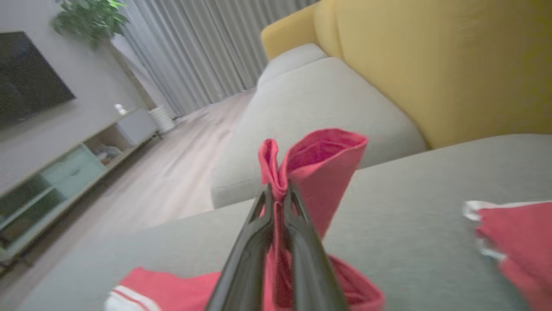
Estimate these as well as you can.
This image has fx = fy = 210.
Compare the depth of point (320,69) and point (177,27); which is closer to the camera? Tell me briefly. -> I'd say point (320,69).
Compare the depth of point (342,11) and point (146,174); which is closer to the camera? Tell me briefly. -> I'd say point (342,11).
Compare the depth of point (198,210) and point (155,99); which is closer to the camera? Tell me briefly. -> I'd say point (198,210).
